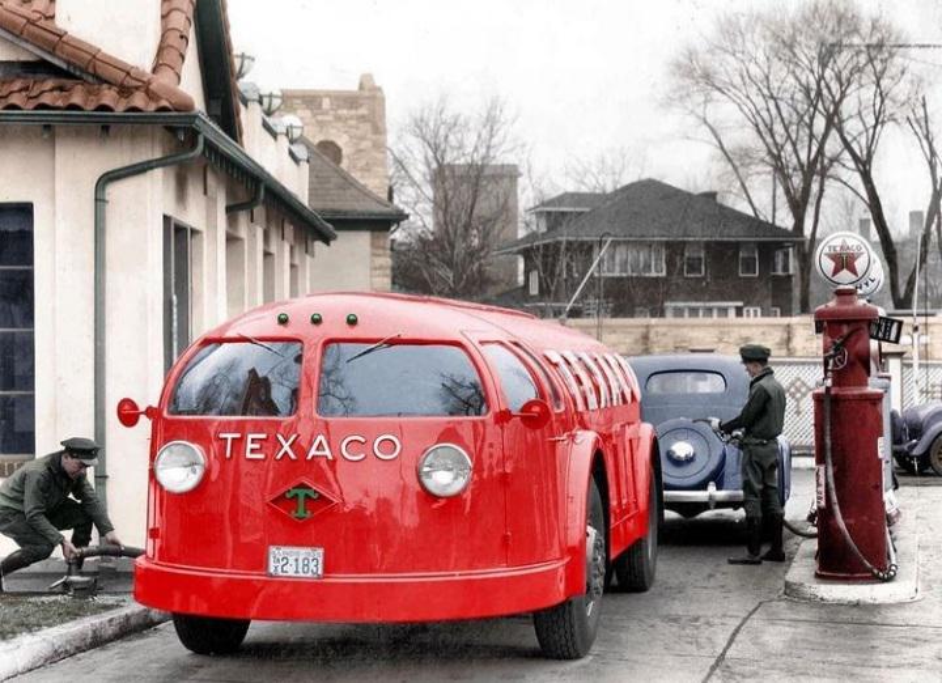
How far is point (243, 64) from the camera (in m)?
21.80
